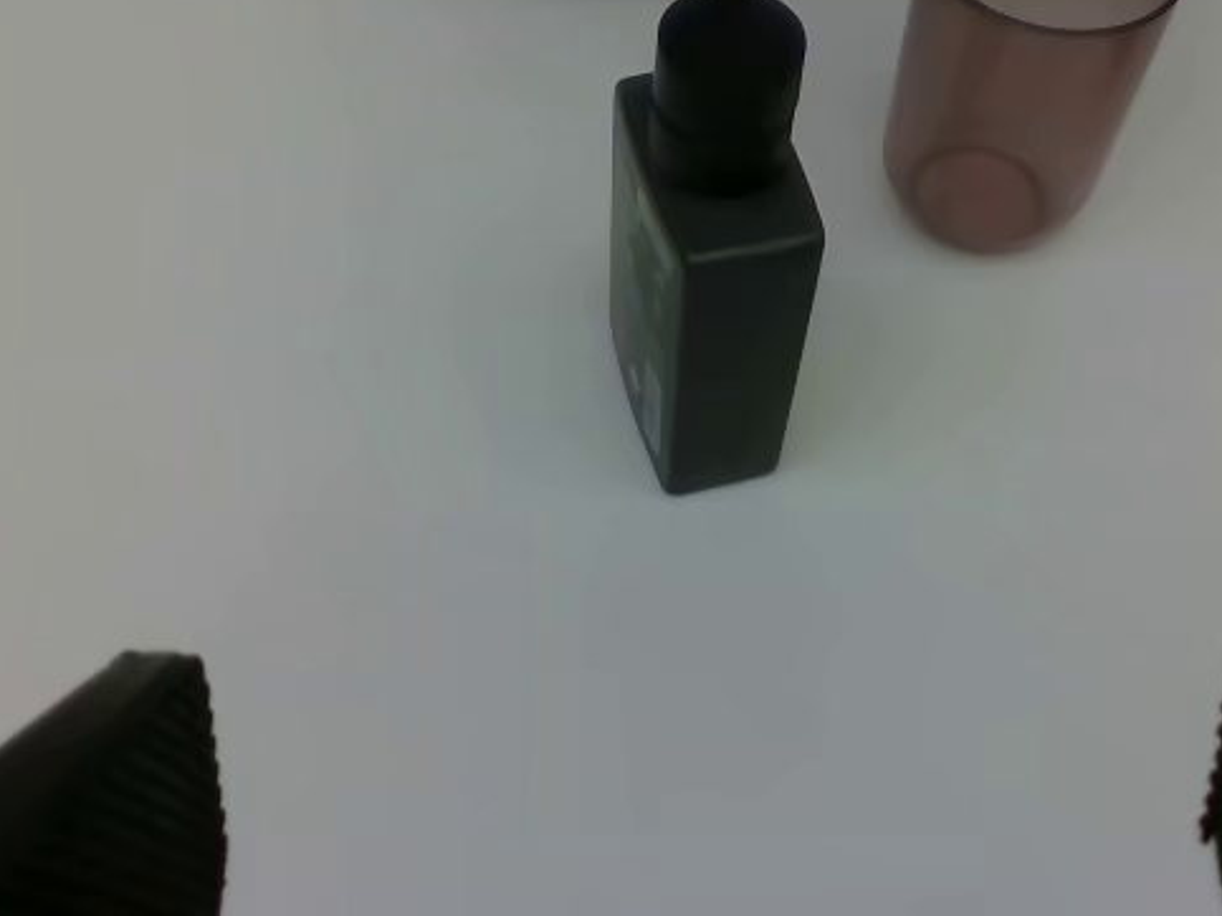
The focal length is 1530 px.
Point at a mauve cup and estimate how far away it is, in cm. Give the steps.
Pixel: (1025, 56)
Endpoints: (911, 7), (1129, 107)
Size in pixels = √((1129 − 911)² + (107 − 7)²) = 240 px
True size ≈ 6.5 cm
Distance from the camera = focal length × true size / size in pixels = 1530 × 6.5 / 240 = 41.4 cm
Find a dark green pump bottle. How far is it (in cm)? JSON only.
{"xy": [714, 297], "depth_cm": 34.2}
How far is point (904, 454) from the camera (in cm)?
42.4
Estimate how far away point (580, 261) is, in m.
0.458
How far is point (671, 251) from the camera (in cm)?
33.9
